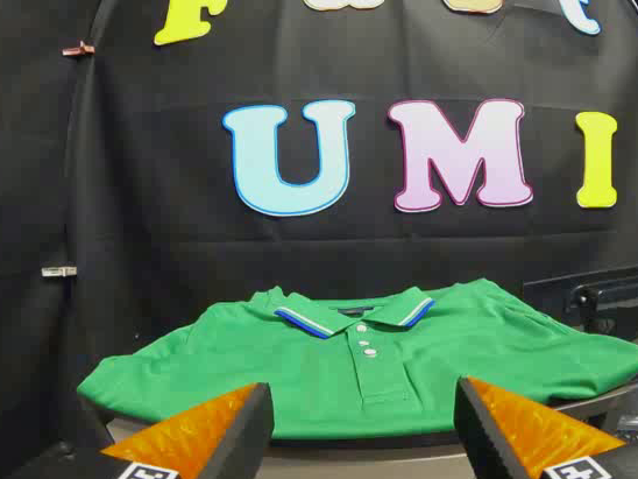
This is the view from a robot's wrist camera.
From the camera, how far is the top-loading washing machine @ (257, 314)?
I can't tell, because I don't see any top-loading washing machine.
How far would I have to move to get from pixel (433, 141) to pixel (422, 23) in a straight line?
15.6 inches or so.
